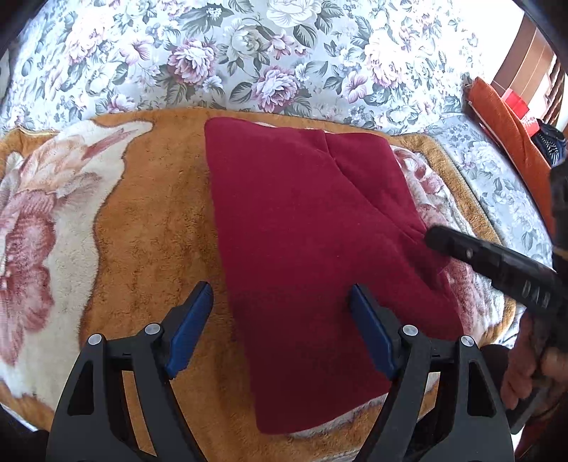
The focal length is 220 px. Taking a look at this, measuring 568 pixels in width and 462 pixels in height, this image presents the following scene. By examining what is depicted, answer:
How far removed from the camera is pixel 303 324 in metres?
0.113

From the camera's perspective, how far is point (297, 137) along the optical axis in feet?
0.668

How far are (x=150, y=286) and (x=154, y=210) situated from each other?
0.247 ft

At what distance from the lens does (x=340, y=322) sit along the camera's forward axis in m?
0.114

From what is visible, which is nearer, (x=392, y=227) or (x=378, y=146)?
(x=392, y=227)

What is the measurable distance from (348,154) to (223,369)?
211 millimetres

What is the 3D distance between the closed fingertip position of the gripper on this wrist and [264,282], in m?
0.013

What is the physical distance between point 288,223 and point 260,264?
0.110ft

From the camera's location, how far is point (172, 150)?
234mm

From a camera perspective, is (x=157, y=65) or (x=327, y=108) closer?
(x=157, y=65)

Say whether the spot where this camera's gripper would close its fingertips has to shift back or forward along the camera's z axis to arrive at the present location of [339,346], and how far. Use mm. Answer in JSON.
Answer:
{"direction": "back", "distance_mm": 23}

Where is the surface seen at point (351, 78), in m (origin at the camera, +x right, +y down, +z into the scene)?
(0.133, -0.295, 0.322)

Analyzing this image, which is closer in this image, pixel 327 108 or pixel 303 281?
pixel 303 281

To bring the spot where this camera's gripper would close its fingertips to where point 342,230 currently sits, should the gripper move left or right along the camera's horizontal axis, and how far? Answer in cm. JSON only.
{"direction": "right", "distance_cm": 4.1}

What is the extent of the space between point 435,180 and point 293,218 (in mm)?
344

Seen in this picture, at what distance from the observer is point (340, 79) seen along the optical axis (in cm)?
32.2

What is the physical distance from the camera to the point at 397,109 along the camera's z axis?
0.366 metres

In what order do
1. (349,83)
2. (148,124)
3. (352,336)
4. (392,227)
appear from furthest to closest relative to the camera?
1. (349,83)
2. (148,124)
3. (392,227)
4. (352,336)

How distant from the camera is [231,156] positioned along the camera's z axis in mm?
172

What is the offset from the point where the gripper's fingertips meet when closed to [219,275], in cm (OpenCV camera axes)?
(-4.7, -0.3, 3.2)

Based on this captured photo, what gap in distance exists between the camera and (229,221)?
14.7 centimetres

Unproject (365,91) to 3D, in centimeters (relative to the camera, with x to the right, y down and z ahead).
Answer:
(16.3, -28.0, 33.9)

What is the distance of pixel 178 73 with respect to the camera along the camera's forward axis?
0.848 feet

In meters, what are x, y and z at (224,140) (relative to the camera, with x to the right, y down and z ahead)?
(-0.052, -0.086, 0.182)

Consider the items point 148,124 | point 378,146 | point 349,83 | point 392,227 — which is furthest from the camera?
point 349,83

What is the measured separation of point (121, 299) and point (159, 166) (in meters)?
0.153

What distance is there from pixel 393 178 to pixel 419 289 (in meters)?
0.106
